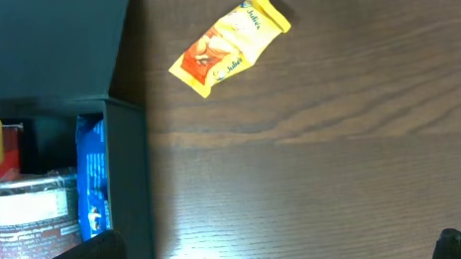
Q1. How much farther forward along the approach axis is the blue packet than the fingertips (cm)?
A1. 16.2

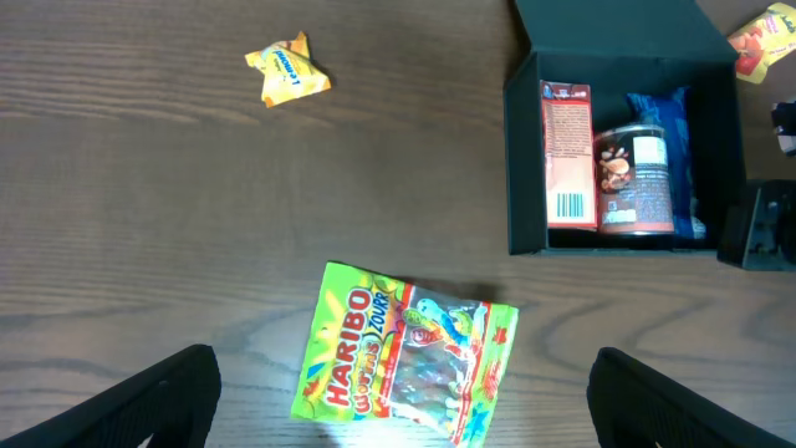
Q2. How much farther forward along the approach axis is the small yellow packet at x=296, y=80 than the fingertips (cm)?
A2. 33.0

